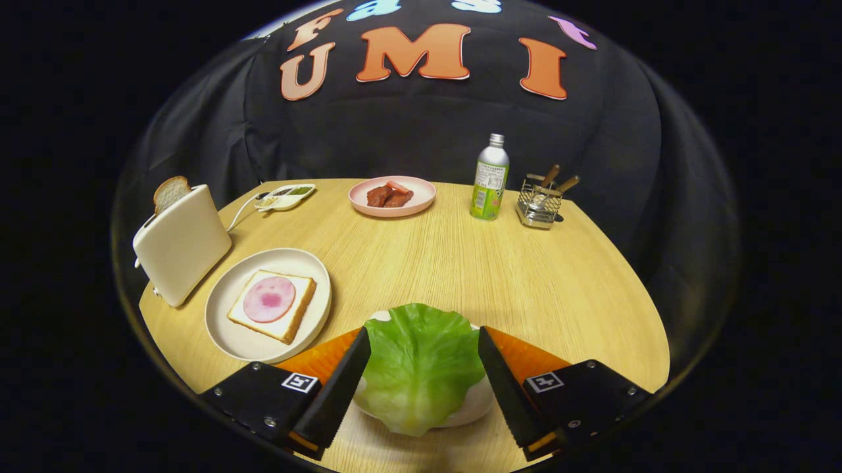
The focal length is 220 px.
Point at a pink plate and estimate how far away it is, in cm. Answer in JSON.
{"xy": [422, 189], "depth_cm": 53.0}
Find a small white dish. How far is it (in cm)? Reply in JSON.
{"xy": [299, 267], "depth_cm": 28.2}
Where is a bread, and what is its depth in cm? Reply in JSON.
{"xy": [279, 329], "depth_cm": 17.7}
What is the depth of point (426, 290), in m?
0.28
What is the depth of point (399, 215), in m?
0.42
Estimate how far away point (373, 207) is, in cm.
40.4
